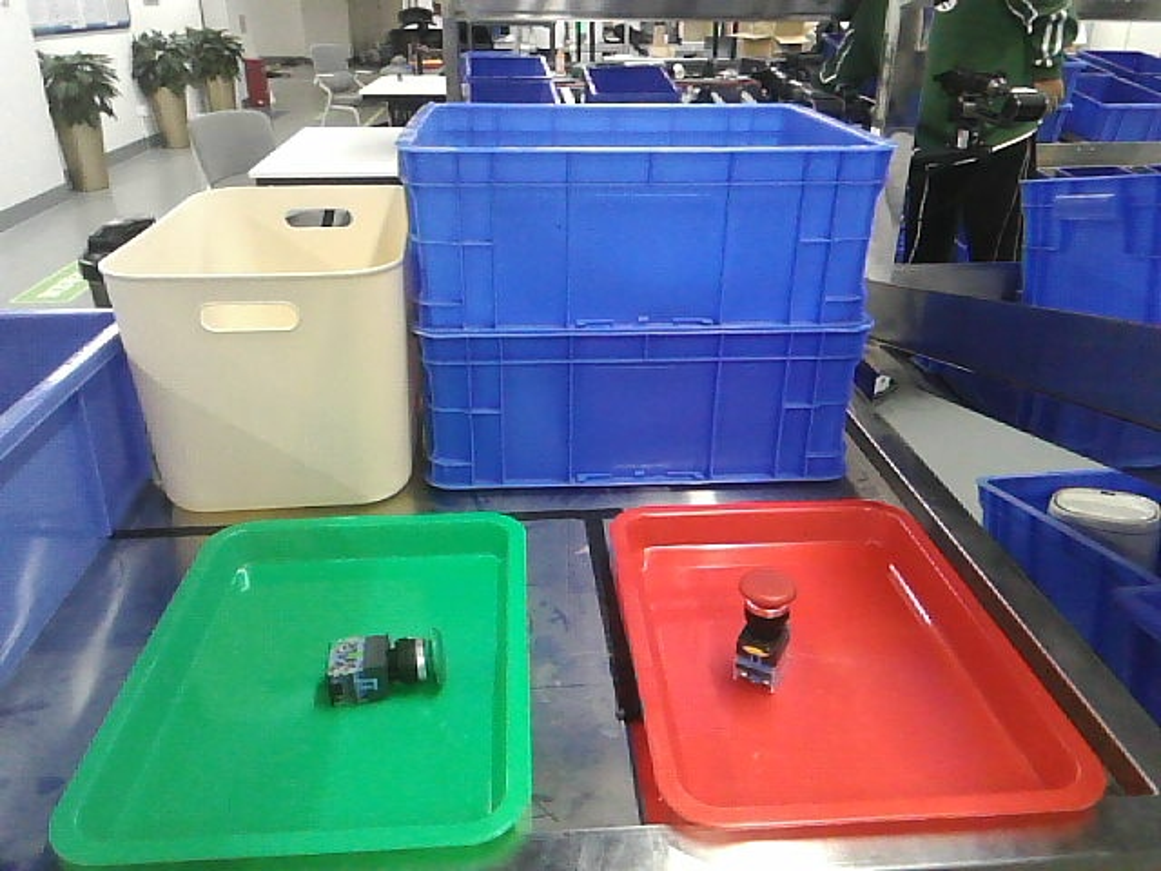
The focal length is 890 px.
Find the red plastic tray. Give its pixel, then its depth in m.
(893, 697), 0.618 m
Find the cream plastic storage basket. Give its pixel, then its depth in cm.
(267, 342), 75.3 cm
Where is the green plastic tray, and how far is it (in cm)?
(229, 723), 59.6 cm
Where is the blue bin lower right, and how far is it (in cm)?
(1096, 594), 100.6 cm
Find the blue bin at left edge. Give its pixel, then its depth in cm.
(78, 472), 72.6 cm
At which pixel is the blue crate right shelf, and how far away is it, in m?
(1091, 245), 0.963 m
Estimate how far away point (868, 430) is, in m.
0.949
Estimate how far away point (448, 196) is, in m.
0.747
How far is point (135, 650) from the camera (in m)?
0.664
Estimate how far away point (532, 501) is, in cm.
87.2
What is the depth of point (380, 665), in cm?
60.5
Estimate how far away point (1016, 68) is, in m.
2.845
